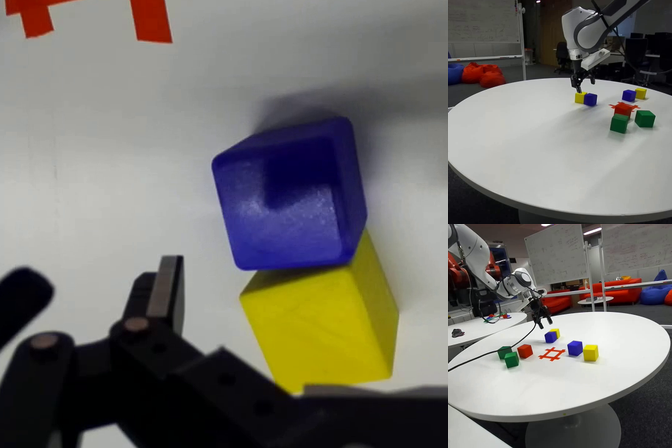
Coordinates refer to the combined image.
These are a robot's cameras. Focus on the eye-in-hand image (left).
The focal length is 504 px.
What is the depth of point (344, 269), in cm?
19.0
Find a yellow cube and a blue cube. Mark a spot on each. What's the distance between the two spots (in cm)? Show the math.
Yellow cube: at (321, 331), depth ≈ 20.1 cm
Blue cube: at (284, 204), depth ≈ 18.7 cm
Offset in the image plane ≈ 5.3 cm
Depth offset = 20.1 − 18.7 = 1.4 cm
Total distance = √(offset in the image plane² + depth offset²) = √(5.3² + 1.4²) = 5.5 cm
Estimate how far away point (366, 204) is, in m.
0.229
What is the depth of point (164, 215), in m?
0.272
